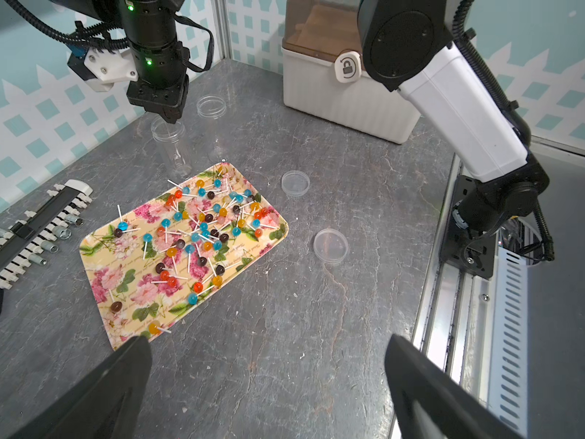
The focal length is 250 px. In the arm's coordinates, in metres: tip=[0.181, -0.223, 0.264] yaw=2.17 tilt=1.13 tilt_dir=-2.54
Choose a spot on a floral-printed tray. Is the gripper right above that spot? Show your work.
Floral-printed tray: pixel (121, 273)
Spot straight below the gripper: (269, 396)
Error right in the picture ≈ -0.230 m
Error up in the picture ≈ 0.150 m
Picture right, in the arm's axes = (cos(yaw), sin(yaw)) = (cos(2.17), sin(2.17)) = (-0.564, 0.826)
Picture up, in the arm's axes = (-sin(yaw), cos(yaw)) = (-0.826, -0.564)
Move = error right * picture right + error up * picture up = -0.230 * (-0.564, 0.826) + 0.150 * (-0.826, -0.564) = (0.006, -0.275) m
New position = tip + move = (0.181, -0.223) + (0.006, -0.275) = (0.187, -0.498) m
Distance to move = sqrt(0.006^2 + (-0.275)^2) = 0.275 m
Lined up (within 0.02 m)? 0.275 >= 0.02, so no
